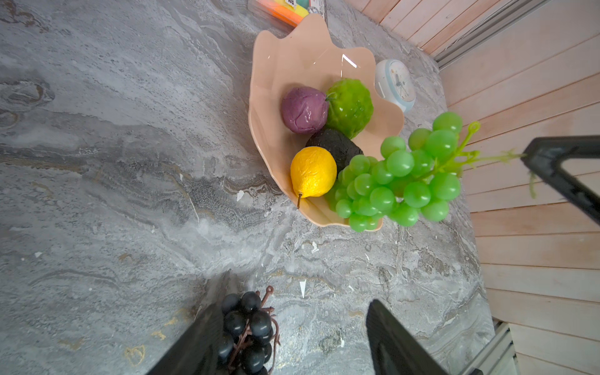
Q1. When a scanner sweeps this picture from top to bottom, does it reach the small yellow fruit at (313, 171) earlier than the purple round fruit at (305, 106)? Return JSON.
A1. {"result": "no"}

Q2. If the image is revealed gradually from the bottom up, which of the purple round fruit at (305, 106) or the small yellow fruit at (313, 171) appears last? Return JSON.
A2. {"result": "the purple round fruit"}

